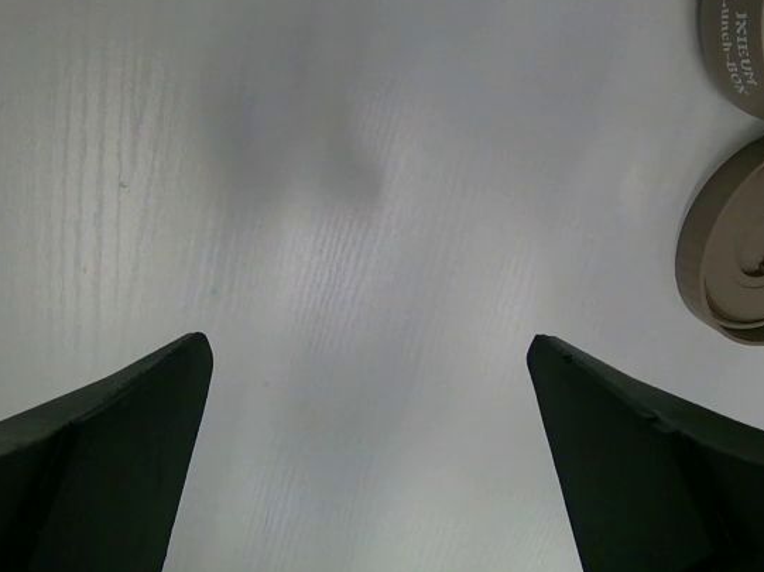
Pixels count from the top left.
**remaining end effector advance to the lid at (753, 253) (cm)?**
12.1 cm

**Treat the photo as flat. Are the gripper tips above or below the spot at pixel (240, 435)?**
above

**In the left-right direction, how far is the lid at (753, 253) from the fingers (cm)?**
right: 20.3 cm

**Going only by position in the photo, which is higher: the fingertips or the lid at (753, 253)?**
the lid at (753, 253)

